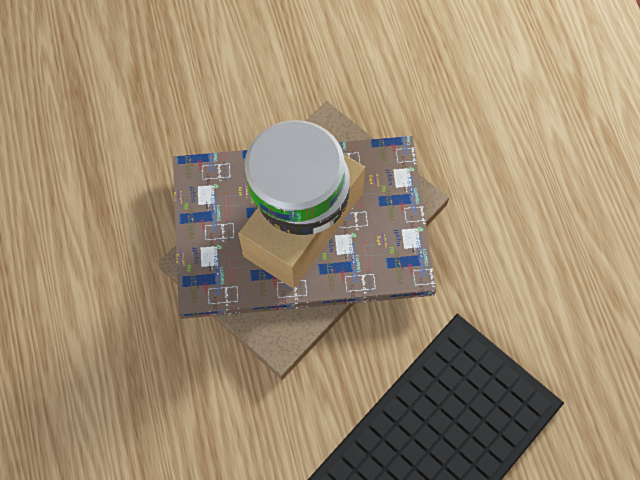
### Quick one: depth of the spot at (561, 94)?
96.8 centimetres

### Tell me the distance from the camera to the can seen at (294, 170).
74.9 centimetres

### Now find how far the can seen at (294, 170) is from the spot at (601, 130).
38.6 centimetres

